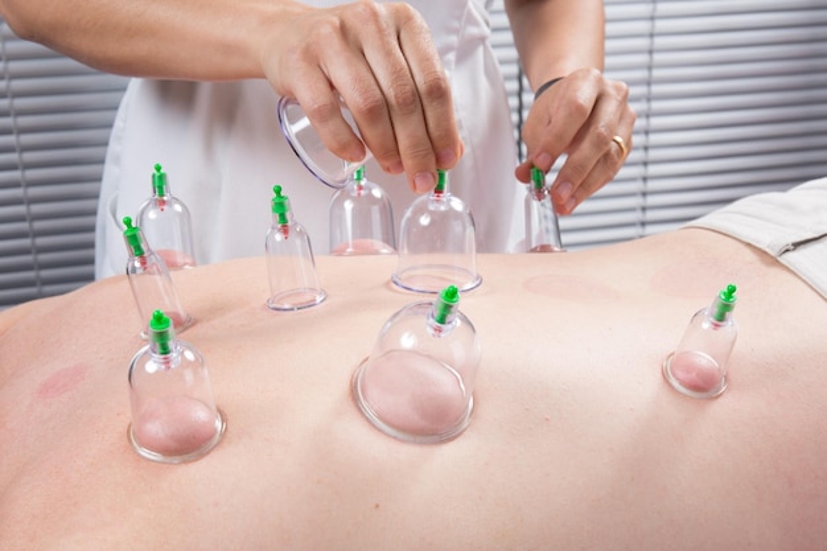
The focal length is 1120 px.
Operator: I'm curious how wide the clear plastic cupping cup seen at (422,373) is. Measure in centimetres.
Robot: About 5.7 cm across.
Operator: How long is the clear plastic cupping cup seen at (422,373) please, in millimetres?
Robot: It's about 83 mm long.
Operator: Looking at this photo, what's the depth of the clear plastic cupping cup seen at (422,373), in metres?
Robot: 0.581 m from the camera.
